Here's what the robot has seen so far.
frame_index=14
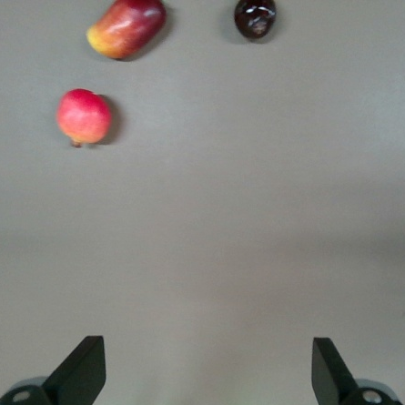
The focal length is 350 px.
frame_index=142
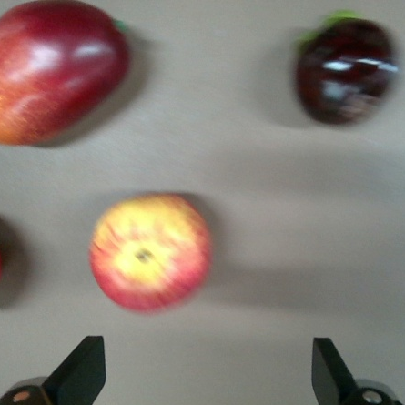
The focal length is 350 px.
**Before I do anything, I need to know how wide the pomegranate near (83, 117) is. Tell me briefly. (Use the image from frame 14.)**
Close to 3.1 in.

